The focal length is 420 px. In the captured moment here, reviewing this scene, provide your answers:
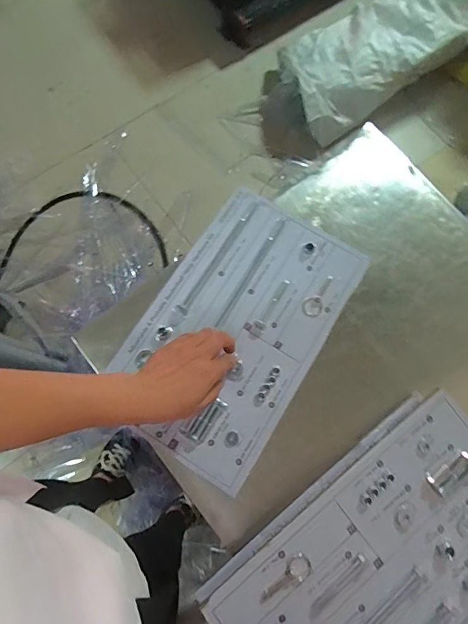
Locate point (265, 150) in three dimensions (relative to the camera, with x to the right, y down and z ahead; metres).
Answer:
(0.136, -0.688, 1.780)

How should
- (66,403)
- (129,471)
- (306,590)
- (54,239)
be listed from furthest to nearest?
(54,239)
(129,471)
(306,590)
(66,403)

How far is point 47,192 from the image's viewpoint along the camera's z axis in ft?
5.616

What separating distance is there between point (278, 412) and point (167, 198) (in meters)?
1.311

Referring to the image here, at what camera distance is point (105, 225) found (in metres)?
1.655

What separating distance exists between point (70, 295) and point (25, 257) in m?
0.255

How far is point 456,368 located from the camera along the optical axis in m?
0.645

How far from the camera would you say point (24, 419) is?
0.392m

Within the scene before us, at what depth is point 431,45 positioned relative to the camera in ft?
5.582

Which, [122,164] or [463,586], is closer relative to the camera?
[463,586]

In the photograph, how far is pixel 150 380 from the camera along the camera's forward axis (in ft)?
1.608

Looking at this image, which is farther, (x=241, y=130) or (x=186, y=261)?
(x=241, y=130)

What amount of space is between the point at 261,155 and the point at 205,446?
148.0 centimetres

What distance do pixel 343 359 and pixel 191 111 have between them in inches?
63.89

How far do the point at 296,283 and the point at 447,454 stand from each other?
31.5 cm

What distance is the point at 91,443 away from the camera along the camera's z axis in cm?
136.6

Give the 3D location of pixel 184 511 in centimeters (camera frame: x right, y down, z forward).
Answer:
(-15.1, 60.9, 127.5)

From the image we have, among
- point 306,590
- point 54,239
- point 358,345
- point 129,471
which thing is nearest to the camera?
point 306,590

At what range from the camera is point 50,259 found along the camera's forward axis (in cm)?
160.9

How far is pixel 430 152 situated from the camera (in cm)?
196.9

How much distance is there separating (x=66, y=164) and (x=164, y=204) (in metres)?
0.447

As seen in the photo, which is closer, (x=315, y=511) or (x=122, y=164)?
(x=315, y=511)

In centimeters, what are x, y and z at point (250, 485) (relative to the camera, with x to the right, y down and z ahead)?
(2.4, 25.8, 62.2)
